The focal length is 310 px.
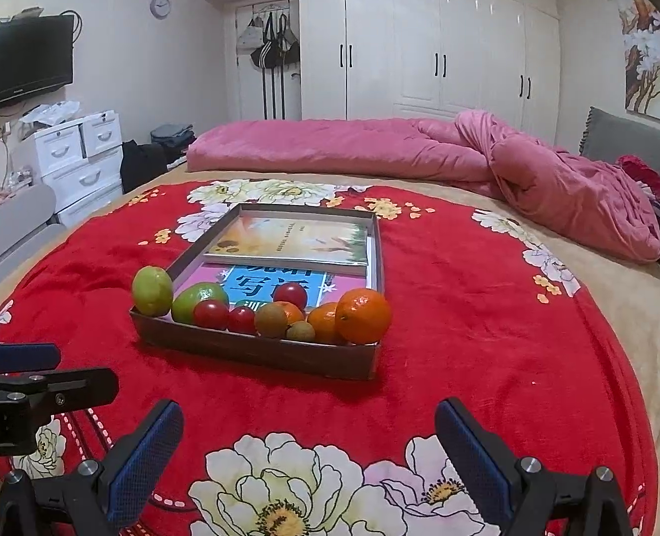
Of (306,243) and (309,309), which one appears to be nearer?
(309,309)

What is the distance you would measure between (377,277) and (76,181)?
1.526 m

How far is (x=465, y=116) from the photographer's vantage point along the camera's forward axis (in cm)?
94.8

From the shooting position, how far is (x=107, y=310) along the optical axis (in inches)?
11.03

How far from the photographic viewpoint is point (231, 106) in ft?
10.256

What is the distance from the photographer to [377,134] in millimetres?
872

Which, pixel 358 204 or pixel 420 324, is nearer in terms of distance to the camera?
pixel 420 324

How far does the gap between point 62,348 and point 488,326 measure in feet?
1.484

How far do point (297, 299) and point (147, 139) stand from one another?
95.56 inches

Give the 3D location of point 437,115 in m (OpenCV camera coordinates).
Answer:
(0.969, -1.395, 2.387)

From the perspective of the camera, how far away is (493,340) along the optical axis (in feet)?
0.865

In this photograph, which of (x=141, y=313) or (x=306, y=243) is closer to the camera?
(x=141, y=313)

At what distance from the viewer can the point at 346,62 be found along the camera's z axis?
2264mm

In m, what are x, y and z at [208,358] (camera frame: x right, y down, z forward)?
(-0.104, 0.076, 0.239)

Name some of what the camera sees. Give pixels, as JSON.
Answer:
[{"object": "bed", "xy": [614, 337]}, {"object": "clock", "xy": [160, 7]}]

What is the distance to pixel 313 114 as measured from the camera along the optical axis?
2574mm

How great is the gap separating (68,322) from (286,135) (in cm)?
80.4

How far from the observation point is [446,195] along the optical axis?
702 millimetres
